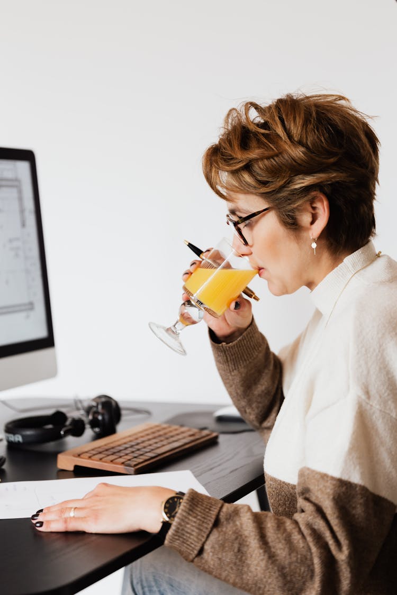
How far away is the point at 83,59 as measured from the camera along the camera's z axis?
222 cm

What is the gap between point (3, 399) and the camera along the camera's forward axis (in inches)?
77.3

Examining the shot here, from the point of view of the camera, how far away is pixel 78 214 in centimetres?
230

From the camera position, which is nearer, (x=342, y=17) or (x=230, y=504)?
(x=230, y=504)

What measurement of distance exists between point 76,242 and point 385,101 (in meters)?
1.12

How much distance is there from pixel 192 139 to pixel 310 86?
0.42 m

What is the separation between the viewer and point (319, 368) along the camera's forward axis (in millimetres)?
1013

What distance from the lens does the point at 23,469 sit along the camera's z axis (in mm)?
1268

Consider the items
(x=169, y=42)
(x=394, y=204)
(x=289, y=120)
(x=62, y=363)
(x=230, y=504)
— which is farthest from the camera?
(x=62, y=363)

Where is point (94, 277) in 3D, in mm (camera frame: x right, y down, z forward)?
(-350, -66, 2311)

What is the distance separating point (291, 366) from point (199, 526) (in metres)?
0.67

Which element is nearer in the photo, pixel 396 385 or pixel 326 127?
pixel 396 385

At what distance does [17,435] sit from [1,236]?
427 mm

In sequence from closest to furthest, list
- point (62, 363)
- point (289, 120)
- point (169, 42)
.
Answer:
1. point (289, 120)
2. point (169, 42)
3. point (62, 363)

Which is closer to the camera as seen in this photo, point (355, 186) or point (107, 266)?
point (355, 186)

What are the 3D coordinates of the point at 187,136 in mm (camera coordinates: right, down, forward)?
(-32, -482, 2059)

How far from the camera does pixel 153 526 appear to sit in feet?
3.09

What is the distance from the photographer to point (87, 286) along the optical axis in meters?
2.33

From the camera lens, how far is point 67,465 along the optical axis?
1253 millimetres

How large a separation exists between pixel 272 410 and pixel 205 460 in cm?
26

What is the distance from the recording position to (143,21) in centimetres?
210

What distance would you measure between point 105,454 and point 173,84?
1.22 m

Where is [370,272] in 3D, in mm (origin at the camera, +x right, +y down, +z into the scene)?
(284, -42, 1135)
